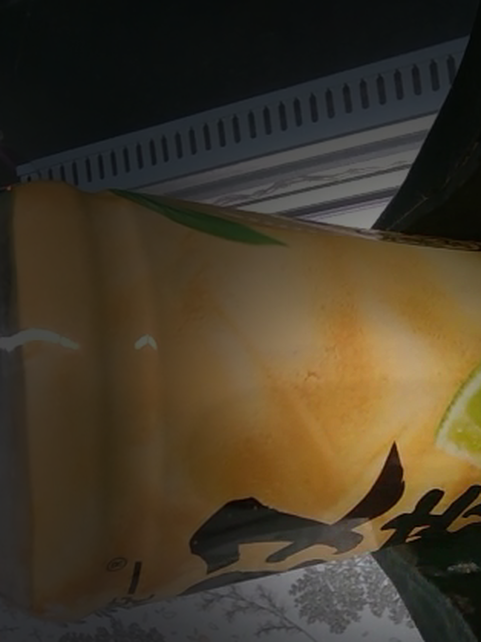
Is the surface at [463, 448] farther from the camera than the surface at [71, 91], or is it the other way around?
The surface at [71, 91]

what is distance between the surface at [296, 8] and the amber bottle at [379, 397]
15.8 inches

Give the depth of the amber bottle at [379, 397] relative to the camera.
3.0 inches

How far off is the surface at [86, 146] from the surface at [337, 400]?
17.4 inches

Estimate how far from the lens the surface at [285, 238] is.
3.3 inches

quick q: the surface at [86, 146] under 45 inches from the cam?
Yes

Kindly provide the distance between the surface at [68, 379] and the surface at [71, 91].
18.4 inches

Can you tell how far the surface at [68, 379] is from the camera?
2.5 inches

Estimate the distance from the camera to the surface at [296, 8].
16.4 inches

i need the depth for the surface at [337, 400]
2.9 inches

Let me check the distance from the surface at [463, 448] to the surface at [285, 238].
1.5 inches

